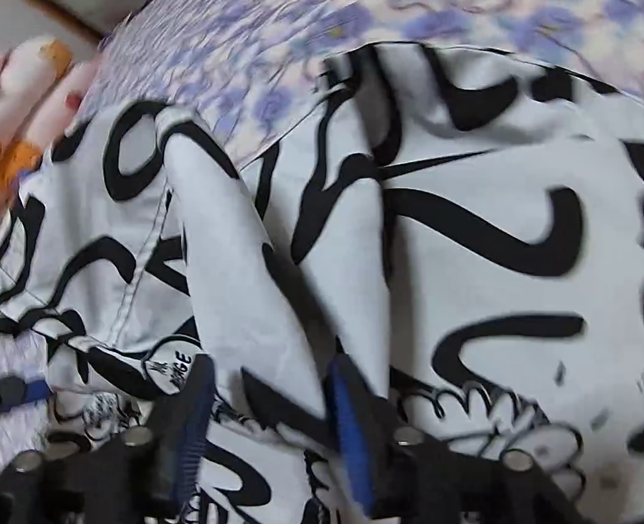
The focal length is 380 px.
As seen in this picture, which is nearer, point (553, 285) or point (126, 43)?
point (553, 285)

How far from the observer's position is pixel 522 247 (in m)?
0.137

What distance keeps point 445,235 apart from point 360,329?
0.058 metres

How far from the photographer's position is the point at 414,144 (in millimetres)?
183

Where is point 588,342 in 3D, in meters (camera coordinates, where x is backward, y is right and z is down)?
(-0.110, 0.098, 0.028)

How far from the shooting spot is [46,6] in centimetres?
143.3

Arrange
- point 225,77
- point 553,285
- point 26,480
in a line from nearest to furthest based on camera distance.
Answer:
point 26,480 < point 553,285 < point 225,77

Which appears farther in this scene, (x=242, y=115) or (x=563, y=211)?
(x=242, y=115)

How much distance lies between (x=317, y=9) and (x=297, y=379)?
0.352m

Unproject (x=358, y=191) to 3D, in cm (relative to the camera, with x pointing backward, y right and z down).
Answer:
(-16.0, 1.6, -3.0)

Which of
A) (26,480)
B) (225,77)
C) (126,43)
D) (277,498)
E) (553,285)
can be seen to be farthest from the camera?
(126,43)

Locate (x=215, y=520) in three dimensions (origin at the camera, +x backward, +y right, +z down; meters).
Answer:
(-0.166, -0.054, 0.143)

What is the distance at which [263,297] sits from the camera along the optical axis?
0.422 feet

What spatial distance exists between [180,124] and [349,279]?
0.096m

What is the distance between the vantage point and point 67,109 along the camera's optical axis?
0.982m

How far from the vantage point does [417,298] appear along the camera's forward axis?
0.160 m

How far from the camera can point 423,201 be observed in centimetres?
17.0

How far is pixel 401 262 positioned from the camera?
0.169 metres

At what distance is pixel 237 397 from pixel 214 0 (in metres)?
0.732

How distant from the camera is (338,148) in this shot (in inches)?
6.91

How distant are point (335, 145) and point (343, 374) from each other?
11.2 cm

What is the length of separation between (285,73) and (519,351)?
0.923 feet

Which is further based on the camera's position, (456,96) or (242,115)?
(242,115)
